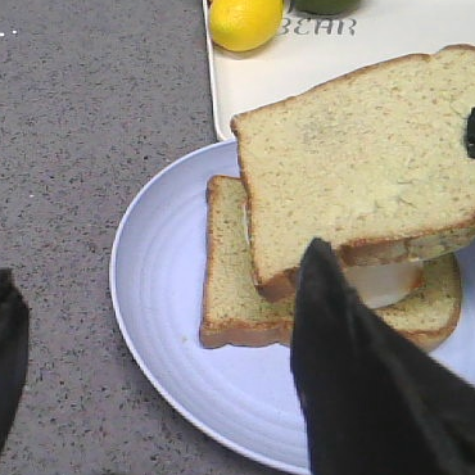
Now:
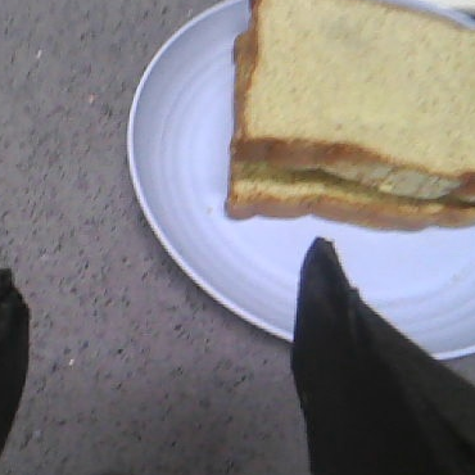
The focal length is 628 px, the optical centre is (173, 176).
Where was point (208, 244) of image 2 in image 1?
[183, 372]
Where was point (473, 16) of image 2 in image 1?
hidden
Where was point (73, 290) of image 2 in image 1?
[53, 421]
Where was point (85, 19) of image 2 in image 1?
[74, 165]
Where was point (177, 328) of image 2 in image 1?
[153, 458]
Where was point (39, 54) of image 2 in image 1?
[31, 196]
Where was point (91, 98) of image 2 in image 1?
[77, 235]
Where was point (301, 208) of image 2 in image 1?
[268, 334]
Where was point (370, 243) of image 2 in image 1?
hidden
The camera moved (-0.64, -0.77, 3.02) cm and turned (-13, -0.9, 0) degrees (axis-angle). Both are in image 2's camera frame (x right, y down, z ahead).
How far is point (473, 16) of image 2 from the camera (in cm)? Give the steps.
Same point in image 1: hidden, so can't triangulate
Depth: about 39.0 cm
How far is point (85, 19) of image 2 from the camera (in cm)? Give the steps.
Same point in image 1: (74, 165)
Lens distortion: small
Without the rotation = (74, 165) rotated by (13, 0.9, 0) degrees = (81, 20)
Disparity in x = 81 - 85 = -4 px, too small to triangulate
Depth: about 39.6 cm
